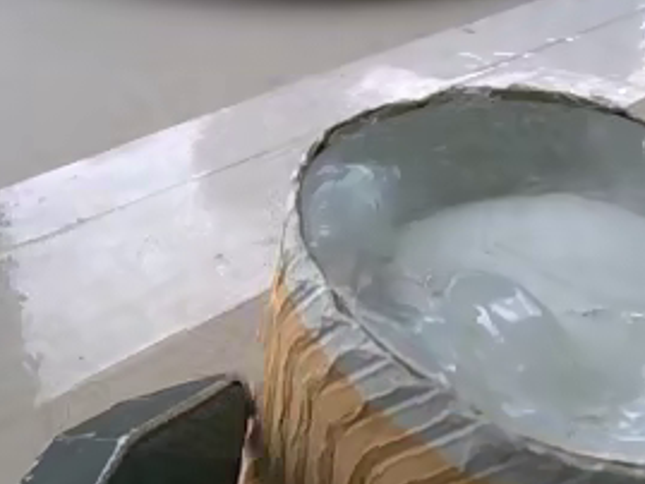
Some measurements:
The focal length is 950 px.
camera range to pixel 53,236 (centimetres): 20.8
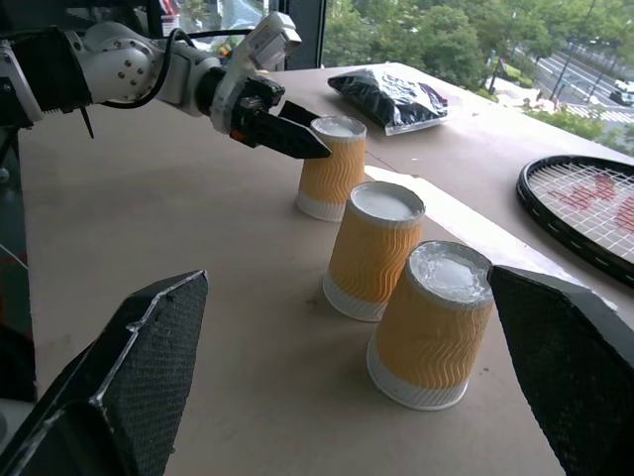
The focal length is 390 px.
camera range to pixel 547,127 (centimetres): 62.9
